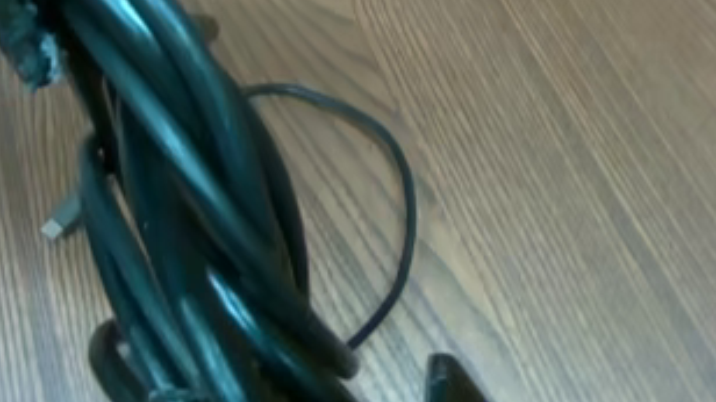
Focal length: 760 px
need distance the spot at x=314, y=73 to the spot at x=684, y=340
A. 138 mm B. 233 mm
Answer: B
Between the spot at x=173, y=68 and the spot at x=256, y=375, how far is it?
A. 21 mm B. 13 mm C. 35 mm D. 8 mm
Answer: C
Is the distance from the camera to the spot at x=431, y=196 smaller than the distance from the camera to the spot at x=173, y=68?
A. Yes B. No
Answer: B
